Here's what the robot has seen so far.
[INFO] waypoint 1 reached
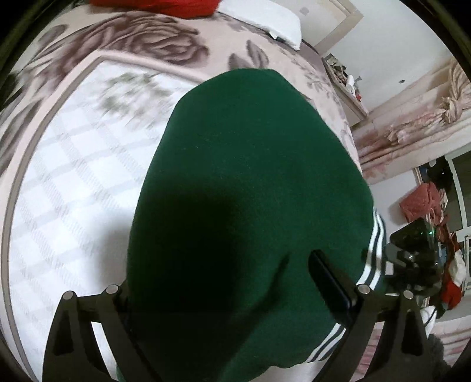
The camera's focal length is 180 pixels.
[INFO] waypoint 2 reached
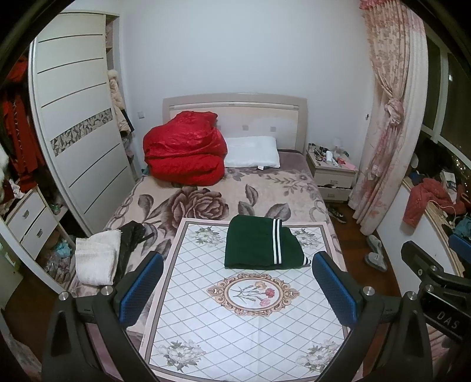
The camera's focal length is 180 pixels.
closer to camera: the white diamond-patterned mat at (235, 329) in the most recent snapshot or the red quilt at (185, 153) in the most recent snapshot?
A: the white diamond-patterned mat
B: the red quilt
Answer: A
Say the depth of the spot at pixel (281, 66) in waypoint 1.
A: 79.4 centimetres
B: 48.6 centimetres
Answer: B
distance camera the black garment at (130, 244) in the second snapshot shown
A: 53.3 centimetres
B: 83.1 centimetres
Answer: B
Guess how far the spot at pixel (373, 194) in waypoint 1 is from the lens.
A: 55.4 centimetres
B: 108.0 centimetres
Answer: B
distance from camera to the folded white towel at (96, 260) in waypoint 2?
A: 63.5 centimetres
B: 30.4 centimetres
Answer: A
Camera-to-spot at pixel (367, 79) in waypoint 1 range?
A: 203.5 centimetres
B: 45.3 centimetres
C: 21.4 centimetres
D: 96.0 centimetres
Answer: D
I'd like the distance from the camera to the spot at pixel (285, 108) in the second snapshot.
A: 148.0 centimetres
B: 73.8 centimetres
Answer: A
